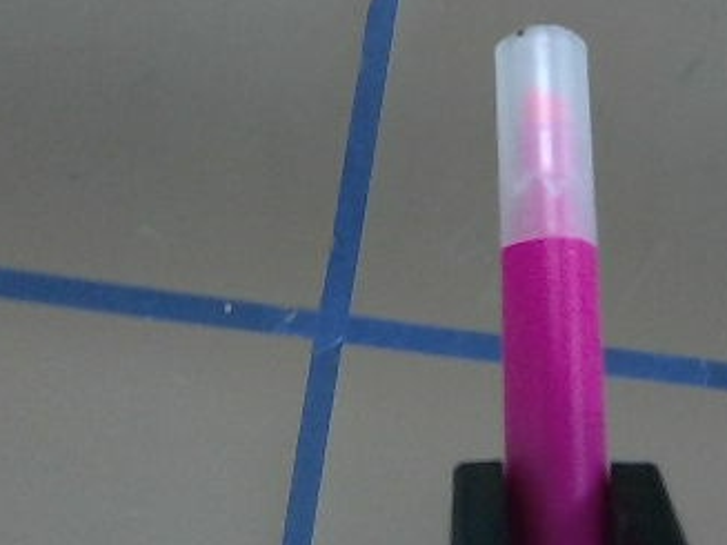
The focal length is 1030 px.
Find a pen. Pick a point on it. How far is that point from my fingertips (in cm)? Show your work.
Where the fingertips would meet: at (556, 530), depth ≈ 16.0 cm
Pen: at (556, 463), depth ≈ 14.6 cm
Ahead = object depth - fingertip depth = 14.6 - 16.0 = -1.4 cm
Right of the fingertips ≈ -0.1 cm
Down from the fingertips ≈ -1.4 cm
Distance = sqrt(ahead^2 + right^2 + down^2) = sqrt((-1.4)^2 + (-0.1)^2 + (-1.4)^2) = 2.0 cm
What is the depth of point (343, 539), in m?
0.356
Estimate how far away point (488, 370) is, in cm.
36.6
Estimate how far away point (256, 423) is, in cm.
35.3
